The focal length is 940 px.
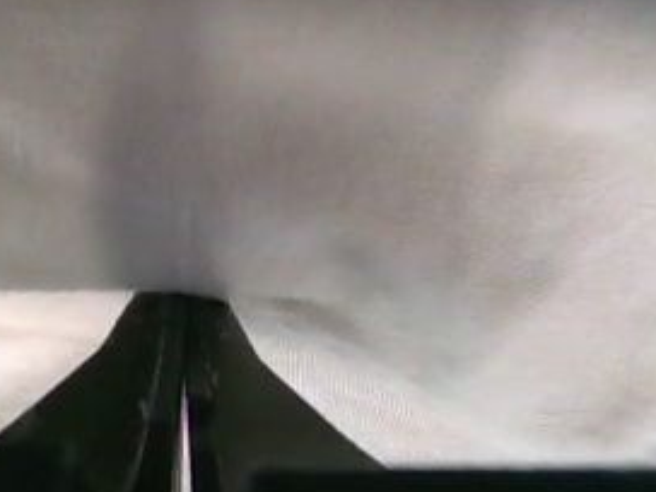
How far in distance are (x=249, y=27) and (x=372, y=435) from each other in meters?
0.079

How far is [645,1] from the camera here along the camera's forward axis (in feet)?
0.337

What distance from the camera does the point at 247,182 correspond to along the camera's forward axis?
0.118 m

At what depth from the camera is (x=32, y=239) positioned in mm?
125

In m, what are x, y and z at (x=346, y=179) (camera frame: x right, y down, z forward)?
(0.002, -0.008, 0.118)

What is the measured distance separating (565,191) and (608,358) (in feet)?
0.108

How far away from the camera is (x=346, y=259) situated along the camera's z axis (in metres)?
0.127

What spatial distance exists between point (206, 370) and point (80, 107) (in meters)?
0.035

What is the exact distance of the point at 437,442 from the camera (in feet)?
0.520

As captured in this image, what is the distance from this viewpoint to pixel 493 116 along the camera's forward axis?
11.1 centimetres

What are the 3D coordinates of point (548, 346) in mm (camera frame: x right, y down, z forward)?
(31, 14, 140)

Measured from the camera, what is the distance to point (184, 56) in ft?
0.346

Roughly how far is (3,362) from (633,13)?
0.345 ft

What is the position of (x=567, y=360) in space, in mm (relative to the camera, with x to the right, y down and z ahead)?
(34, 16, 142)

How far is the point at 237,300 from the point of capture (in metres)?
0.134

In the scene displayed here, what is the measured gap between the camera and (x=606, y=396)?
147mm

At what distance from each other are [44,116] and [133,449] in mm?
47

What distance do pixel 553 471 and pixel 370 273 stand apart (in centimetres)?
9.1
